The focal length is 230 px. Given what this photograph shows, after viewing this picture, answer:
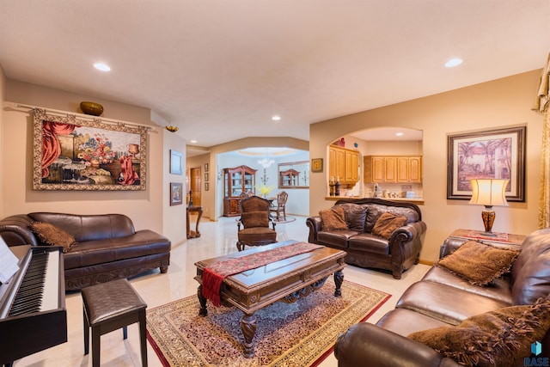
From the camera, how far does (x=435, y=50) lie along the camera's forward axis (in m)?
2.41

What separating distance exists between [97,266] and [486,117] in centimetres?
545

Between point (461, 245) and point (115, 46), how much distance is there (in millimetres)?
4118

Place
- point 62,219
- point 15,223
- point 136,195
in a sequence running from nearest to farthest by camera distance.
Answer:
point 15,223 < point 62,219 < point 136,195

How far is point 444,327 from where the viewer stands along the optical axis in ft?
3.18

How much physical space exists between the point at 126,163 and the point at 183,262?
6.30 ft

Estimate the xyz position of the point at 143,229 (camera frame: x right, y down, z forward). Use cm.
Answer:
(-235, 81, 410)

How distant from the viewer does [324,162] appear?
502cm

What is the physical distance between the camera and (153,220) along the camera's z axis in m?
4.24

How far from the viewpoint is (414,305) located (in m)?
1.59

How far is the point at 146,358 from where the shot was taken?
1530 millimetres

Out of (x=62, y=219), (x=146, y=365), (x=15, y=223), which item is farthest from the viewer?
(x=62, y=219)

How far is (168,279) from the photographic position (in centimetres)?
314

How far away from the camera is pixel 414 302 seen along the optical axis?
162cm

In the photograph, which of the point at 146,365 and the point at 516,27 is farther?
the point at 516,27

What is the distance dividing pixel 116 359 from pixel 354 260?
3.01 meters

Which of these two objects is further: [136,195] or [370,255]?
[136,195]

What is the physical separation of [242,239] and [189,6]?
11.0ft

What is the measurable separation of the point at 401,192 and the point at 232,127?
5.12m

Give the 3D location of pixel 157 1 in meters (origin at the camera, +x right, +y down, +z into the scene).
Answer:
(-0.90, -1.39, 1.76)

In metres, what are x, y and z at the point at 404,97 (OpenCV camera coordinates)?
(2.10, -1.39, 3.73)

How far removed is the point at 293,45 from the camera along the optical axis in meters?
2.34

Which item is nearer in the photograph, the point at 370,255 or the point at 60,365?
the point at 60,365
